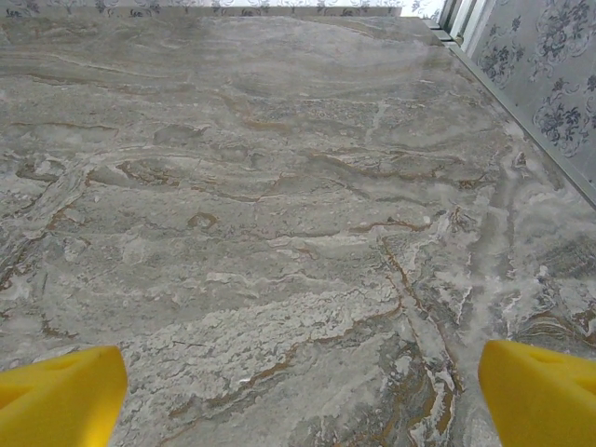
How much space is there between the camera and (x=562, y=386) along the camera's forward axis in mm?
67

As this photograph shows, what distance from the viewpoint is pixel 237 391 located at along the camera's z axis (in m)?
0.14

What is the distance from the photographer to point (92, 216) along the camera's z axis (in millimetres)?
191

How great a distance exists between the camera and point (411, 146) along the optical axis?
248 mm

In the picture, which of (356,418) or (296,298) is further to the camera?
(296,298)

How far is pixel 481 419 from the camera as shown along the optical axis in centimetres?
14.1

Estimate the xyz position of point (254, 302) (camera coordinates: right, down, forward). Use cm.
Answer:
(-2.0, 3.6, 16.6)

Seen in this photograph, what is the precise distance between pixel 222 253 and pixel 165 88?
0.527 ft

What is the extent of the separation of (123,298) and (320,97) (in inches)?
7.84

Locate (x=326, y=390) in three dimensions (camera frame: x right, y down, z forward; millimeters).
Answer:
(11, 66, 144)

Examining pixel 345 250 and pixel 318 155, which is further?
pixel 318 155

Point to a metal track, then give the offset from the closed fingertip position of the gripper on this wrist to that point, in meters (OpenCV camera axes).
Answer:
(466, 37), offset (0.202, -0.262, 0.346)

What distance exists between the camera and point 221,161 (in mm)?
225

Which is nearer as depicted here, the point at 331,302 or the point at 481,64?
the point at 331,302

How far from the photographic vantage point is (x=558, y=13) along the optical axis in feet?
1.08

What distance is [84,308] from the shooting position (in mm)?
159

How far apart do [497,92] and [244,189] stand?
0.790 feet

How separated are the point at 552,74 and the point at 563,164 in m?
0.11

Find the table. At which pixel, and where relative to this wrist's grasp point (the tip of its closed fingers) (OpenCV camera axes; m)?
(279, 186), offset (-0.012, -0.057, 0.121)
